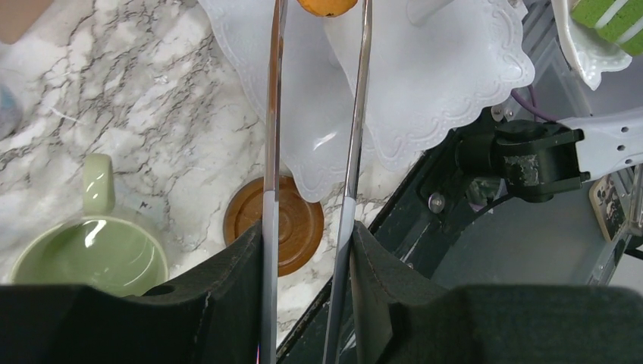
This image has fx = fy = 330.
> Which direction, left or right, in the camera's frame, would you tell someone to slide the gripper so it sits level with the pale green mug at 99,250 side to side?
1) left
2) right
1) left
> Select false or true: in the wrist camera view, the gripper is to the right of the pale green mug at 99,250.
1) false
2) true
2) true
